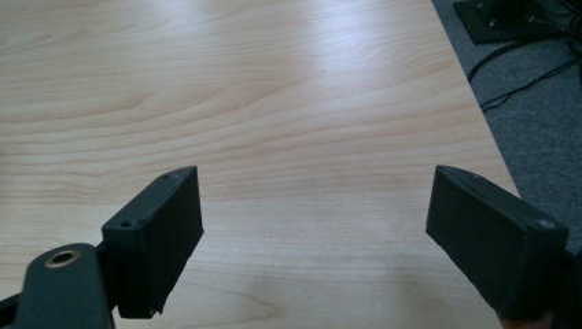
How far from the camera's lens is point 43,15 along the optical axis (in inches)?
12.02

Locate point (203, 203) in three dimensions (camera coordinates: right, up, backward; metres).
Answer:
(-0.043, -0.020, -0.148)

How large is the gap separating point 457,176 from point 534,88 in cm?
131.1

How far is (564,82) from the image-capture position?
1.05 metres

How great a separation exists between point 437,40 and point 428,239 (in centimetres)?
13.6

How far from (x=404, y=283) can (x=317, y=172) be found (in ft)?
0.20

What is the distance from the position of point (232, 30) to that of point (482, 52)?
4.326ft

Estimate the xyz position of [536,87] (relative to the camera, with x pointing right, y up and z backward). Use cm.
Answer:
(88.1, 27.7, -106.2)

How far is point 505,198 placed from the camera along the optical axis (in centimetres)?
7.2

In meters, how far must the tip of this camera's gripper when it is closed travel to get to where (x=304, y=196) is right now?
0.03

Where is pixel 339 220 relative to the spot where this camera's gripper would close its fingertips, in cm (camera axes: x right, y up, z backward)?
(1.3, -1.8, -2.0)

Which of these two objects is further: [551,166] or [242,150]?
[551,166]

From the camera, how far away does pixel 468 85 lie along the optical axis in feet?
0.54

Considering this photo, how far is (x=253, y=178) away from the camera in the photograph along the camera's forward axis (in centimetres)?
15.2

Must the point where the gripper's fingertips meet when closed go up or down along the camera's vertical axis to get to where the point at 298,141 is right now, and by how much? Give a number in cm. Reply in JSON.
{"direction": "up", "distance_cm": 1.9}

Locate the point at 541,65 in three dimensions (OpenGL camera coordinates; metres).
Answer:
(0.945, 0.374, -1.115)

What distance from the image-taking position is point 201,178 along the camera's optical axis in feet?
0.51

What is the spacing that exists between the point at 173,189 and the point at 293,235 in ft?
0.22

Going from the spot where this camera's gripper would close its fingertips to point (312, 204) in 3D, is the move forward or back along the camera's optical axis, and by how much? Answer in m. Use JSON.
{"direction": "forward", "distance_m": 0.027}

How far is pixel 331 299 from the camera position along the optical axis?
115 mm

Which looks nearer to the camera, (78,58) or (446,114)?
(446,114)

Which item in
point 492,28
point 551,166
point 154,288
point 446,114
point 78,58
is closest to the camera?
point 154,288

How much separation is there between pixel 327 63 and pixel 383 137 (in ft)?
0.23

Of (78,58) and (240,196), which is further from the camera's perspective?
(78,58)

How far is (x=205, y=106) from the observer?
0.619 ft

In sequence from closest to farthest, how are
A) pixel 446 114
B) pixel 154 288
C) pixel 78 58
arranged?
pixel 154 288 → pixel 446 114 → pixel 78 58

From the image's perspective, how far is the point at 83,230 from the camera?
149 millimetres
